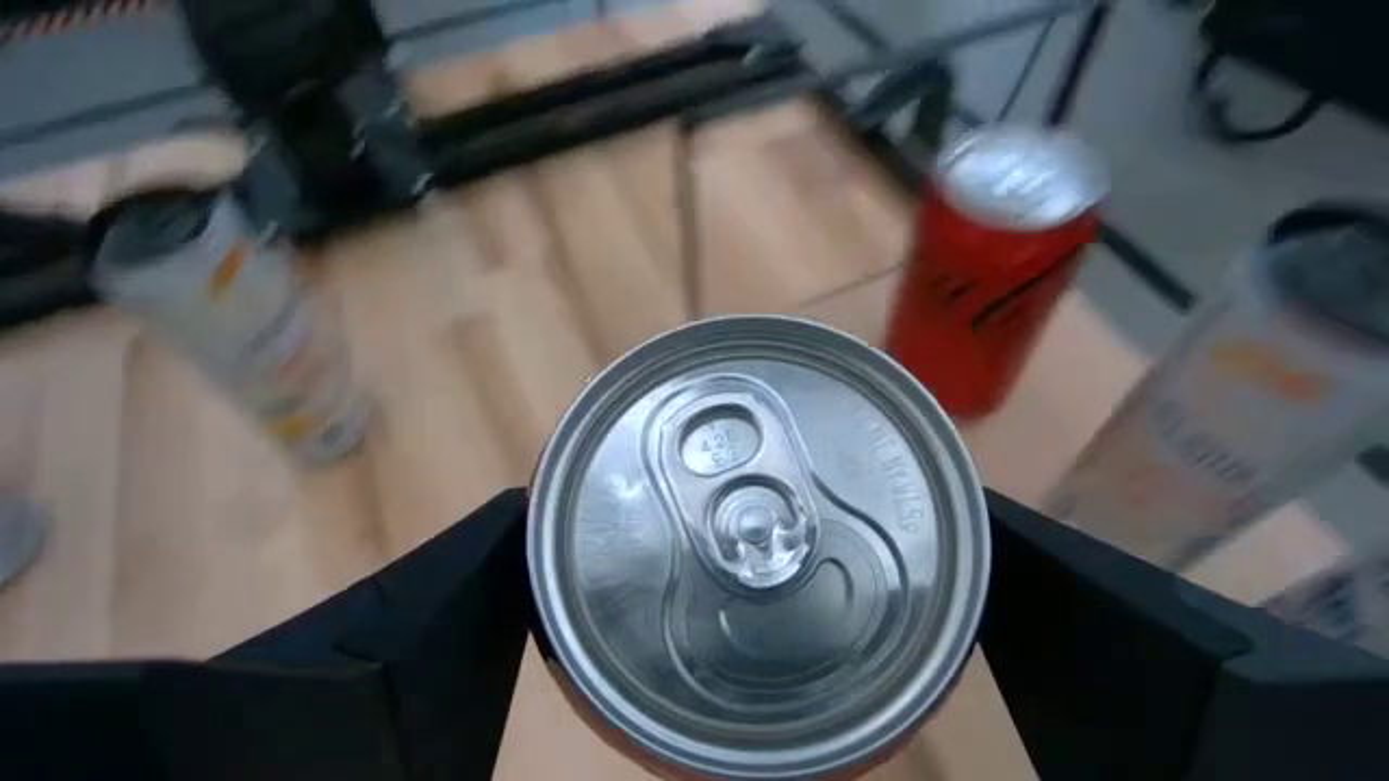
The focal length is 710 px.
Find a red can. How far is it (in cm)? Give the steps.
Pixel: (1021, 183)
Endpoints: (916, 224), (1055, 299)
Span in the image = sqrt((1055 - 916)^2 + (299 - 224)^2) = 158 px
Physical span: about 6.1 cm
Distance from the camera = focal length * physical span / span in the image = 710 * 6.1 / 158 = 27.4 cm
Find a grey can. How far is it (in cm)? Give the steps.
Pixel: (760, 530)
Endpoints: (528, 547), (988, 547)
Span in the image = 988 - 528 = 460 px
Physical span: about 5.3 cm
Distance from the camera = focal length * physical span / span in the image = 710 * 5.3 / 460 = 8.2 cm
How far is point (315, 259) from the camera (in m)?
0.49
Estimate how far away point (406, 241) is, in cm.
49.9
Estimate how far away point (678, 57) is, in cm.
58.7
